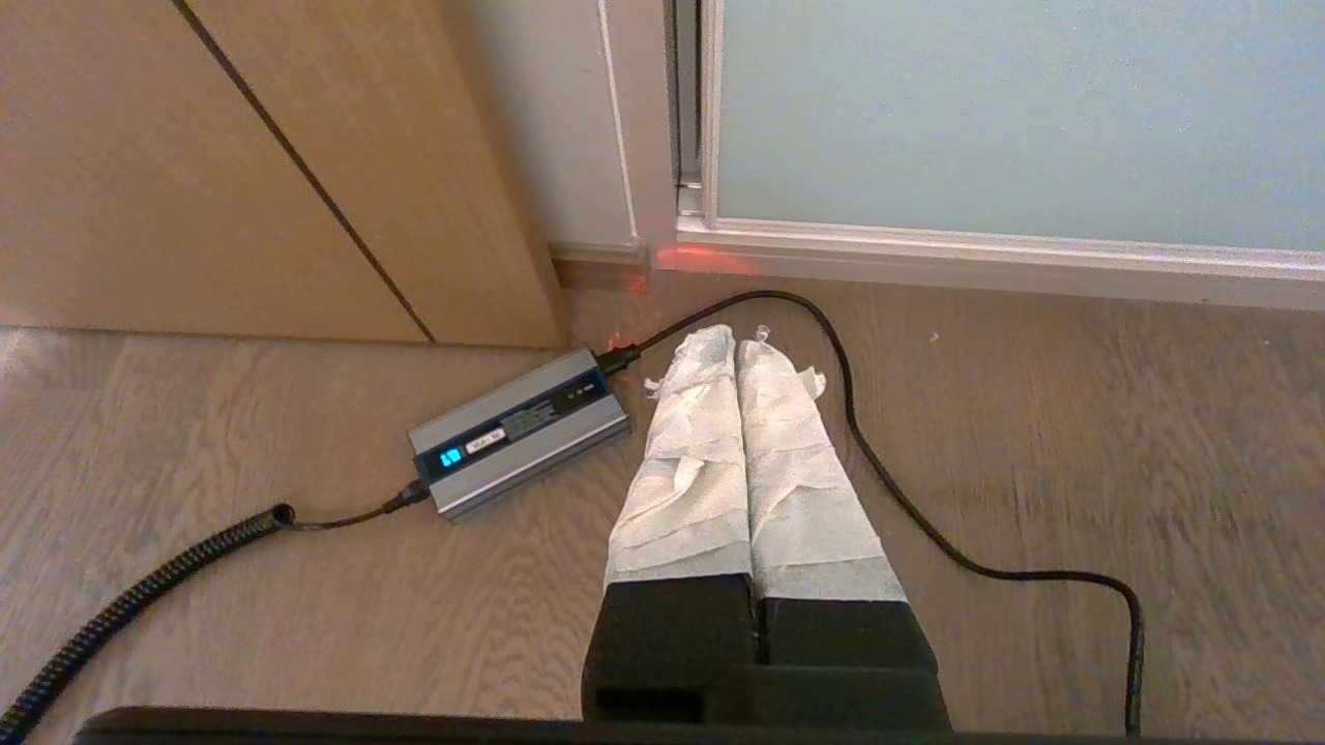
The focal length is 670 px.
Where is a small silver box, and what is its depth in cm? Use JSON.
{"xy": [484, 448], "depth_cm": 74.1}
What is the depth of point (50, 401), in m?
0.86
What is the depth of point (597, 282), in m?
0.88
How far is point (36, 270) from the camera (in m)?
0.73
